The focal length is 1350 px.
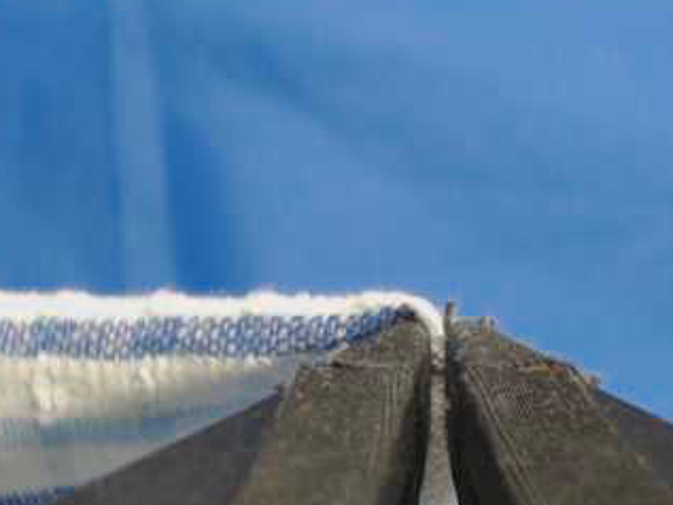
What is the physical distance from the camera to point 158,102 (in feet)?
1.13

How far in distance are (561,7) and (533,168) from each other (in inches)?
2.03

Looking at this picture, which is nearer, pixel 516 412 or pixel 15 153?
pixel 516 412

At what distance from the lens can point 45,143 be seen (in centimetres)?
33.8

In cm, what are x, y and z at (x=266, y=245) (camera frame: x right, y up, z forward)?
(-1.7, 0.2, 32.8)

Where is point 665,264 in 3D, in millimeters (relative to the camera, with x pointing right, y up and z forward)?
(82, -3, 333)

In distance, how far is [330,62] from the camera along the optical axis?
354 millimetres

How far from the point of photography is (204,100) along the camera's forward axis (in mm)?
346

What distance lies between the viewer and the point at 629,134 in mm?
349

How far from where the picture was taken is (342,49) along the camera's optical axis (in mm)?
356

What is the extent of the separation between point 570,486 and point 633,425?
1.7cm

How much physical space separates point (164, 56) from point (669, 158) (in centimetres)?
13.3

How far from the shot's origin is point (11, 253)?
32.3cm

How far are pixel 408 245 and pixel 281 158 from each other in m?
0.04

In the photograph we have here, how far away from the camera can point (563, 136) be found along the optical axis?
1.140 feet

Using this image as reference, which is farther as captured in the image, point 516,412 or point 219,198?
point 219,198

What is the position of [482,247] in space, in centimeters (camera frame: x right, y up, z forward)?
(3.6, 0.1, 33.1)

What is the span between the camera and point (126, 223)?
0.33 meters

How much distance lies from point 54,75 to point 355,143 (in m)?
0.08

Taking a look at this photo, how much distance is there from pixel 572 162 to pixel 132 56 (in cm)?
11.6
